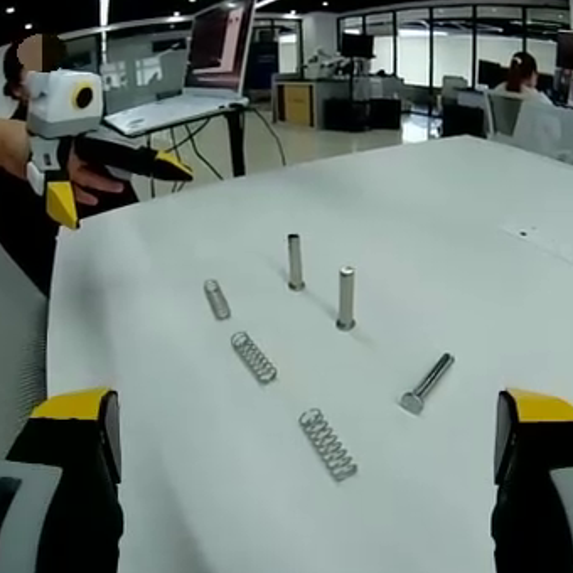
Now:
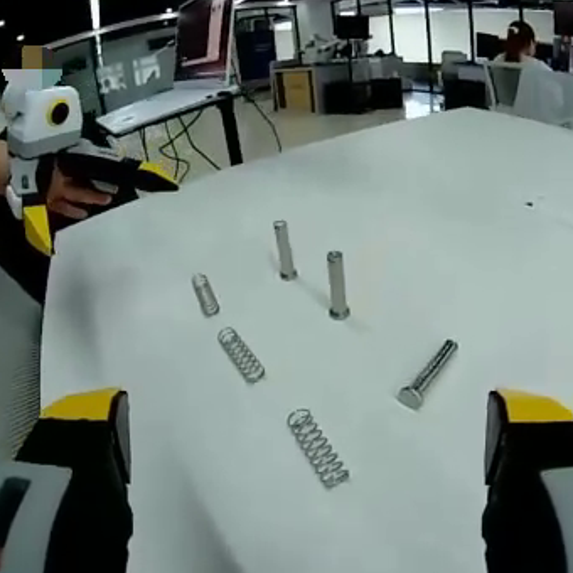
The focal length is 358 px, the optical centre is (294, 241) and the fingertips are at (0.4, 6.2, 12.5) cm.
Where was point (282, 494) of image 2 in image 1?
[294, 486]
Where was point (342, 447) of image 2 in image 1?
[350, 445]
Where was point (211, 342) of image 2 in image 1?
[223, 345]
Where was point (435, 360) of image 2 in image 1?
[434, 370]
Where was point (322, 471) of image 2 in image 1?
[332, 465]
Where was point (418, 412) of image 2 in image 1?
[419, 416]
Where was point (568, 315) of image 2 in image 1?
[556, 338]
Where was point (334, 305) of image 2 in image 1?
[341, 317]
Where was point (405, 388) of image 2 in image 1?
[407, 394]
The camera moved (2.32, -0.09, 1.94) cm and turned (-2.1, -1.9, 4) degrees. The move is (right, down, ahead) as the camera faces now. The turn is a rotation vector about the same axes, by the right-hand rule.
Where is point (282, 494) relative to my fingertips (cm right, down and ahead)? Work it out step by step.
In image 1: (294, 486)
Lens distortion: too large to triangulate
Depth by eye: about 16.0 cm
Right of the camera: about -0.7 cm
Down from the camera: about 13.9 cm
Offset = (right, down, depth) - fingertips = (-0.7, 13.9, 16.0) - (0.4, 6.2, 12.5) = (-1.1, 7.7, 3.5) cm
Between the fingers? no
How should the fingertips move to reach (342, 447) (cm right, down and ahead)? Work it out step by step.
In image 1: (350, 445)
Lens distortion: too large to triangulate
Depth by eye: about 18.3 cm
Right of the camera: about 2.8 cm
Down from the camera: about 12.0 cm
Offset = (right, down, depth) - fingertips = (2.8, 12.0, 18.3) - (0.4, 6.2, 12.5) = (2.4, 5.8, 5.8) cm
Between the fingers? no
